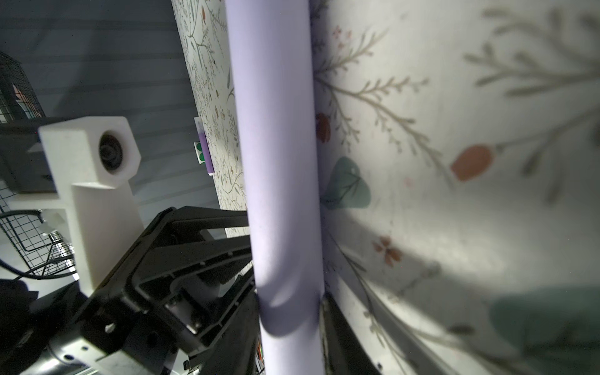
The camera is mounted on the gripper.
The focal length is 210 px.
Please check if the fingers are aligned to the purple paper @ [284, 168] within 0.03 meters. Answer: no
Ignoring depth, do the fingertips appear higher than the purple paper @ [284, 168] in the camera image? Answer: no
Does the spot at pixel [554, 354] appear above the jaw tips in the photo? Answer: no
